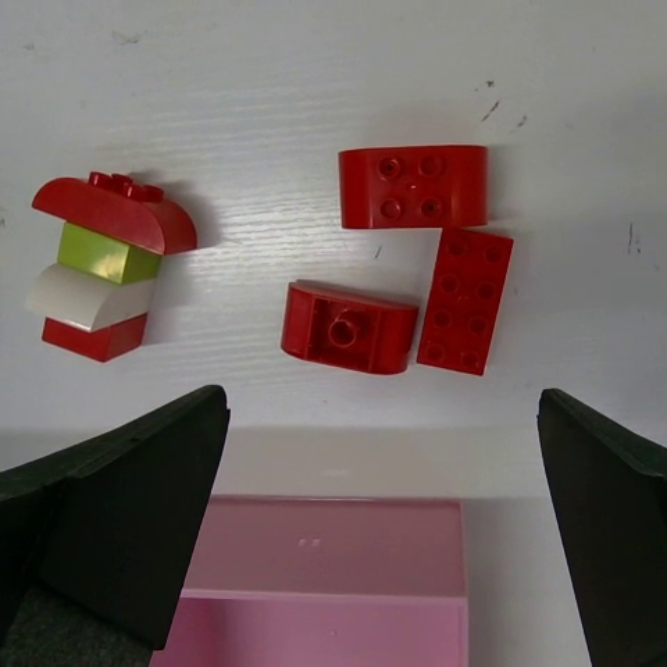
### For the next grasp on the wider pink tray near column 298, row 582, shift left or shift right?
A) left B) right
A

